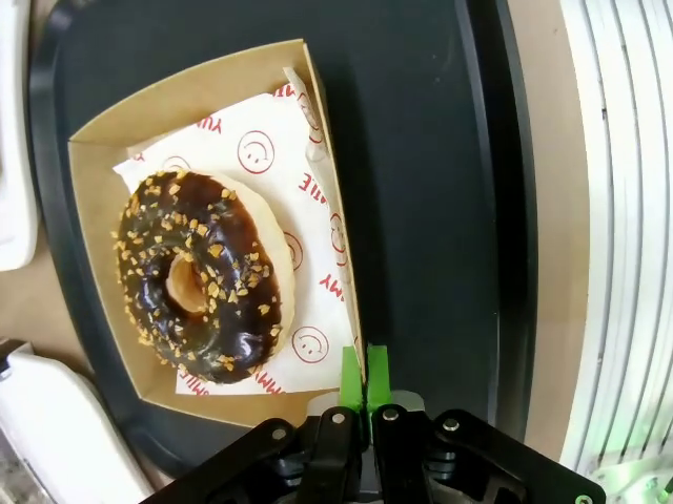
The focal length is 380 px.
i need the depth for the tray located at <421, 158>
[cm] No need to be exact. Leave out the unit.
15
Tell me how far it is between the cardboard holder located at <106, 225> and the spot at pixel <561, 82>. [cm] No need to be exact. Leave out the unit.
21
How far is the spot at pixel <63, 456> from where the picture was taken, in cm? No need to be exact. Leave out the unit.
30
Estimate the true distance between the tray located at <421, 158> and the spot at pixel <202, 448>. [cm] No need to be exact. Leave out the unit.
23
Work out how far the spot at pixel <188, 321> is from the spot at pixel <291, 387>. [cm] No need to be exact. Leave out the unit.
6
